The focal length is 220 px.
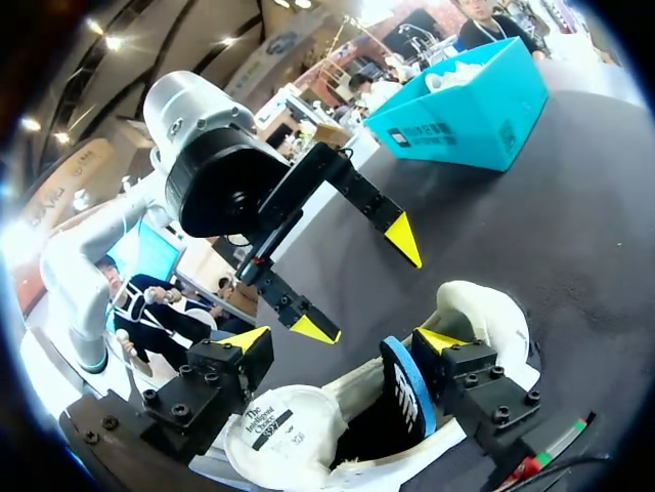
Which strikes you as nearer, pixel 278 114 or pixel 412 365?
pixel 412 365

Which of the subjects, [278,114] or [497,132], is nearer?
[497,132]

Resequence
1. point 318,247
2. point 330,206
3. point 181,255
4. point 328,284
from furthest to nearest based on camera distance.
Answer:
point 181,255, point 330,206, point 318,247, point 328,284

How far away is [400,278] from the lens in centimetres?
29.2

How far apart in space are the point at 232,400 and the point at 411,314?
0.221 metres

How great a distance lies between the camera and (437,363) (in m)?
0.075

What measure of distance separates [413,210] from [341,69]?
6.789 meters

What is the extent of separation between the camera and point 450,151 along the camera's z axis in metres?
0.314

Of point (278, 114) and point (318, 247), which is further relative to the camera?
point (278, 114)

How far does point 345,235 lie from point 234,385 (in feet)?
1.484

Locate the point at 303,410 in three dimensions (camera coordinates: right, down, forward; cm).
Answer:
(-2.1, 8.7, 9.4)

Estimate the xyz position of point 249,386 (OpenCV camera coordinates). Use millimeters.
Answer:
(-42, 61, 77)

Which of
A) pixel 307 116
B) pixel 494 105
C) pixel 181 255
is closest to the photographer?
pixel 494 105

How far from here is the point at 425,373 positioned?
8.3cm

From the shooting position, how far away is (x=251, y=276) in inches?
6.57

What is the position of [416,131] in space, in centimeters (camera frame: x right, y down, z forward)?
(14.1, -23.1, 35.1)

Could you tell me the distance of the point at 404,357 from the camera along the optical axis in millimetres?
79

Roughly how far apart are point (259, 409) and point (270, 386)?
0.338 m

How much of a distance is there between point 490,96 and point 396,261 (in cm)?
28.6

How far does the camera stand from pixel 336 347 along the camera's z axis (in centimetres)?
30.1

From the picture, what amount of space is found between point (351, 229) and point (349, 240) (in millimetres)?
41

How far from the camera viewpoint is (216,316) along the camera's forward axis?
166.5cm

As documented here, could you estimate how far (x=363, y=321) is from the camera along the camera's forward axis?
29.5cm
